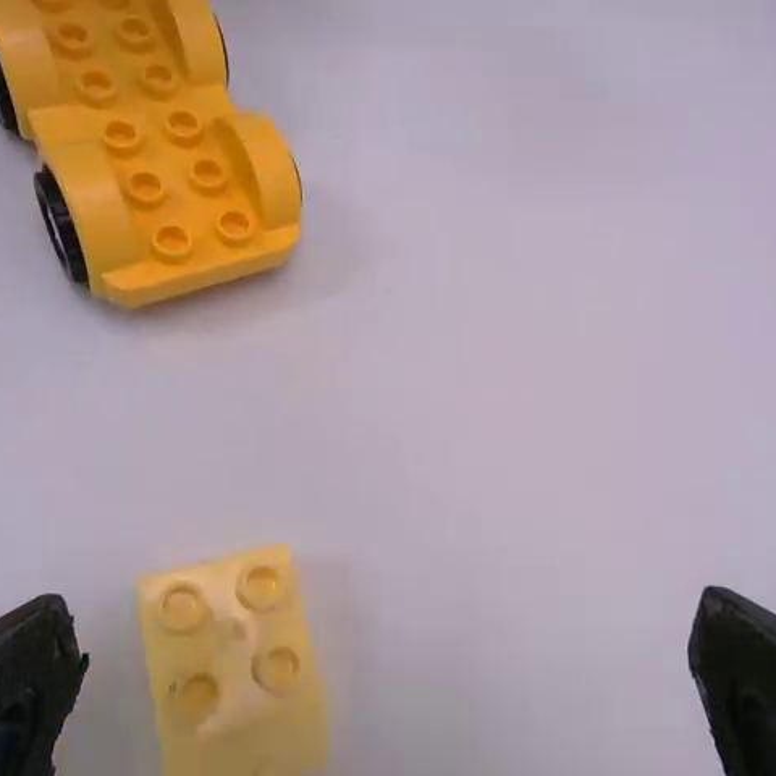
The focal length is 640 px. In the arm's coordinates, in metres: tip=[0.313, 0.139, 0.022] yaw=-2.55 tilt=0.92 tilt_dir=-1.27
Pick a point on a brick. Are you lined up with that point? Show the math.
Brick: pixel (241, 725)
Going straight down, the gripper lands at: (315, 641)
Error right in the image ≈ -0.014 m
Error up in the image ≈ -0.016 m
Image right, in the arm's axes = (cos(yaw), sin(yaw)) = (cos(-2.55), sin(-2.55)) = (-0.830, -0.558)
Image up, in the arm's axes = (-sin(yaw), cos(yaw)) = (0.558, -0.830)
Move = error right × image right + error up × image up = -0.014 × (-0.830, -0.558) + (-0.016) × (0.558, -0.830) = (0.003, 0.021) m
New position = tip + move = (0.313, 0.139) + (0.003, 0.021) = (0.316, 0.160) m
Distance to move = √(0.003² + 0.021²) = 0.021 m
Lined up (within 0.02 m)? 0.021 ≥ 0.02, so no
